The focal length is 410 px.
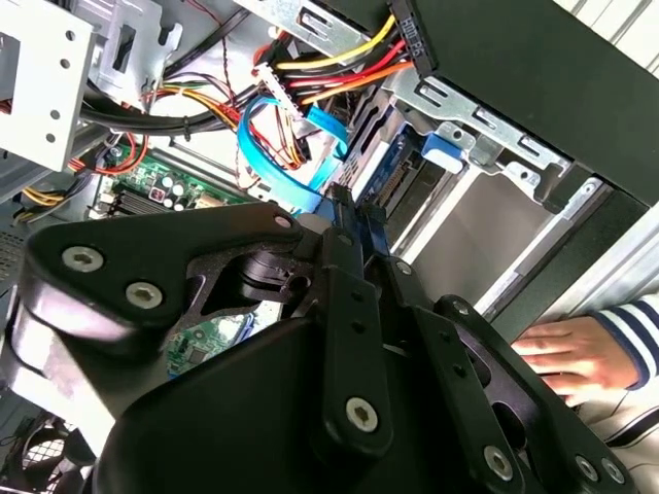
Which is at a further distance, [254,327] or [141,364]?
[254,327]

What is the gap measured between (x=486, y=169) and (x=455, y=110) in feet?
0.122

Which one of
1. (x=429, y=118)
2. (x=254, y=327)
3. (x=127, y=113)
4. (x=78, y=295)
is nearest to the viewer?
(x=78, y=295)

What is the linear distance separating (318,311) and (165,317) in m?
0.035

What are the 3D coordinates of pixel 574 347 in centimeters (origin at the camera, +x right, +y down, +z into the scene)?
(23.6, 9.8, 38.7)

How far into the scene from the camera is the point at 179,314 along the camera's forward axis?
6.9 centimetres

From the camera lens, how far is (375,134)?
0.658ft

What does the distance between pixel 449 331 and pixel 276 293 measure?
0.047 m

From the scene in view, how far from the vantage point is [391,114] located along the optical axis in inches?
7.68

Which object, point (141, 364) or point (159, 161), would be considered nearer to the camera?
point (141, 364)

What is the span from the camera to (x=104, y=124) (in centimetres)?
21.8

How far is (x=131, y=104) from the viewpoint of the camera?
253 mm

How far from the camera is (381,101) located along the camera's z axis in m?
0.222

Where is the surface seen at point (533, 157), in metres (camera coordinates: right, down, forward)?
(0.080, -0.034, 0.158)

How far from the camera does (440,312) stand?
0.121m

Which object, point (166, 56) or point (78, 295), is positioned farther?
point (166, 56)

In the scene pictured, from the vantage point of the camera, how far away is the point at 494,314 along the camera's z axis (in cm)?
19.3

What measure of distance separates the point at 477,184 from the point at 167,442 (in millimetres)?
268

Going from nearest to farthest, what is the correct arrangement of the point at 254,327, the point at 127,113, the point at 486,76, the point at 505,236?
the point at 486,76 → the point at 505,236 → the point at 127,113 → the point at 254,327

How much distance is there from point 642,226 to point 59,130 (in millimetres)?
449

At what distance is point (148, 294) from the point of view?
0.228 feet

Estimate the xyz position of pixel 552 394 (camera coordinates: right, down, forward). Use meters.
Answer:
(0.054, 0.036, 0.098)

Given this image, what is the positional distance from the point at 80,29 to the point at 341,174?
135mm
